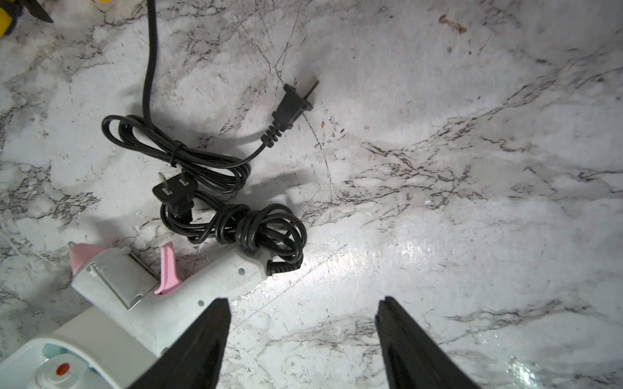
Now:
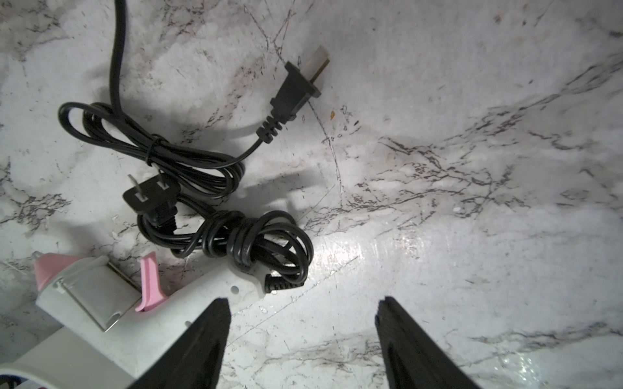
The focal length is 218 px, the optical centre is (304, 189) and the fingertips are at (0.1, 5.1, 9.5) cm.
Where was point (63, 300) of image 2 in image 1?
[94, 281]
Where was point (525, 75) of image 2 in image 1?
[474, 92]
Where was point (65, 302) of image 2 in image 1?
[96, 284]
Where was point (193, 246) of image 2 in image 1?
[207, 234]
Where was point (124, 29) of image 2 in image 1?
[155, 57]
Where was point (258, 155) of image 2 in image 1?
[261, 158]
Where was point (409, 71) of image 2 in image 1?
[383, 89]
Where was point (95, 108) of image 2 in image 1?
[130, 119]
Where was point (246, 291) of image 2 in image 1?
[251, 272]
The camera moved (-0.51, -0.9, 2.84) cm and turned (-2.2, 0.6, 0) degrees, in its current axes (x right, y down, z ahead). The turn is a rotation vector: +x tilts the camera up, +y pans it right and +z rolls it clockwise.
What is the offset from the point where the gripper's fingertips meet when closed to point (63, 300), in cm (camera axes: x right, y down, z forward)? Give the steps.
Same point in image 1: (94, 281)
Lens distortion: small
Corrected for the turn = (94, 281) rotated by (2.2, -0.6, 0) degrees = (93, 272)
Disparity in x = 93 - 63 = 30 px
Pixels from centre = 93 - 304 = -211 px
Depth = (focal length * move right - pixels from centre * move ahead) / disparity = (218 * (-0.51) - (-211) * 2.84) / 30 = (-111.18 - (-599.24)) / 30 = 488.06 / 30 = 16.3 cm
Right of the camera ≈ -18.0 cm
Down from the camera ≈ 7.8 cm
From the fingertips = (right, down, depth) - fingertips = (-18.0, 7.8, 16.3) - (0.1, 5.1, 9.5) = (-18.1, 2.7, 6.8) cm
Would closing now pinch that exact spot? no
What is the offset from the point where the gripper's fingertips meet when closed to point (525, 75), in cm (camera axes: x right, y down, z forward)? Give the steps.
Same point in image 1: (474, 92)
Lens distortion: small
Corrected for the turn = (474, 92) rotated by (2.2, -0.6, 0) degrees = (473, 83)
Disparity in x = 473 - 525 = -52 px
Pixels from centre = 473 - 304 = 169 px
Depth = (focal length * move right - pixels from centre * move ahead) / disparity = (218 * (-0.51) - 169 * 2.84) / (-52) = (-111.18 - 479.96) / (-52) = -591.14 / (-52) = 11.4 cm
Right of the camera ≈ 11.6 cm
Down from the camera ≈ -5.6 cm
From the fingertips = (right, down, depth) - fingertips = (11.6, -5.6, 11.4) - (0.1, 5.1, 9.5) = (11.5, -10.7, 1.9) cm
Would closing now pinch that exact spot? no
